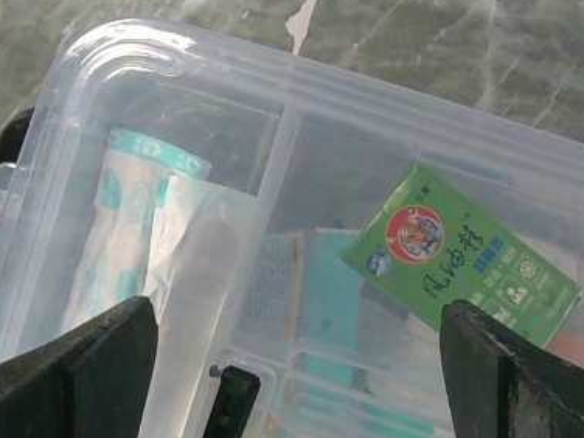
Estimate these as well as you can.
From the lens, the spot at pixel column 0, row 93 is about 11.9 inches away.
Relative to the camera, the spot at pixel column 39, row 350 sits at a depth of 4.3 inches.
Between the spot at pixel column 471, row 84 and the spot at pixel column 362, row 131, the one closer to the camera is the spot at pixel column 362, row 131.
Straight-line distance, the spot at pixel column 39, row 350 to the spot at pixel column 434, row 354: 3.8 inches.
